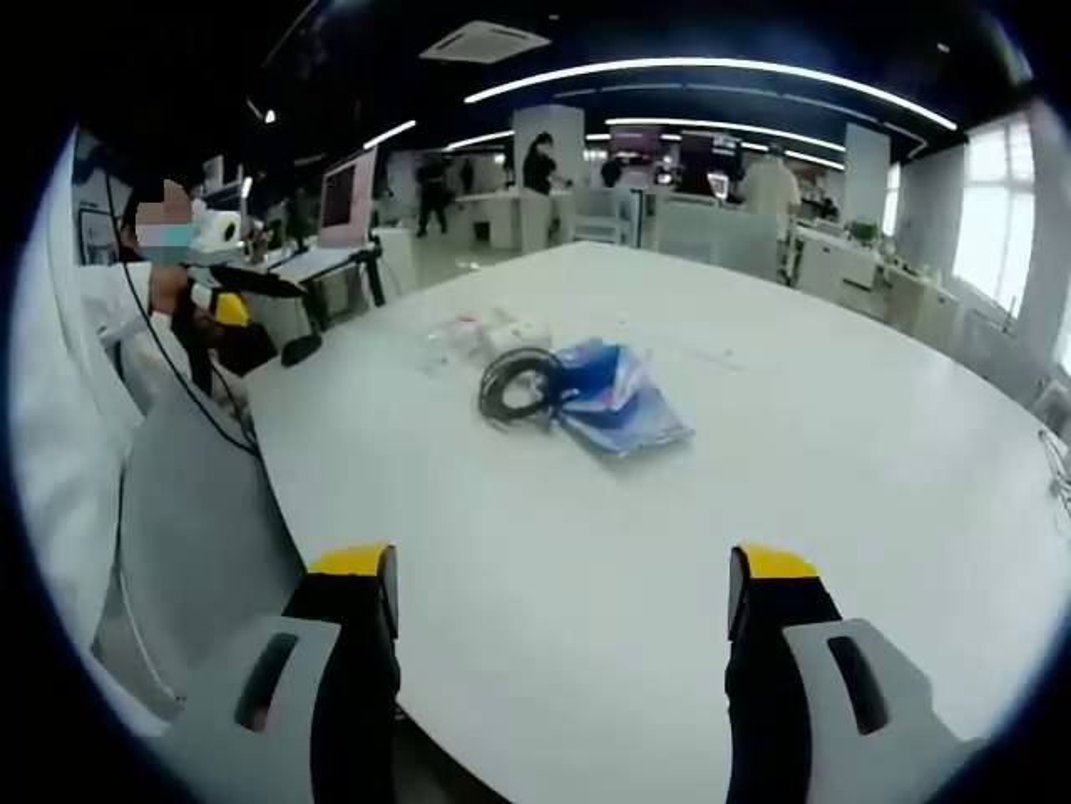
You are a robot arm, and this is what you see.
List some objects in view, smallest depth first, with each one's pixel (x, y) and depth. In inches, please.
- blue plastic bag: [609, 401]; 14.1 in
- coiled black cable: [512, 364]; 18.3 in
- clear plastic bag: [472, 339]; 20.6 in
- computer monitor: [345, 203]; 26.8 in
- gray chair: [698, 228]; 45.0 in
- gray chair: [596, 216]; 115.9 in

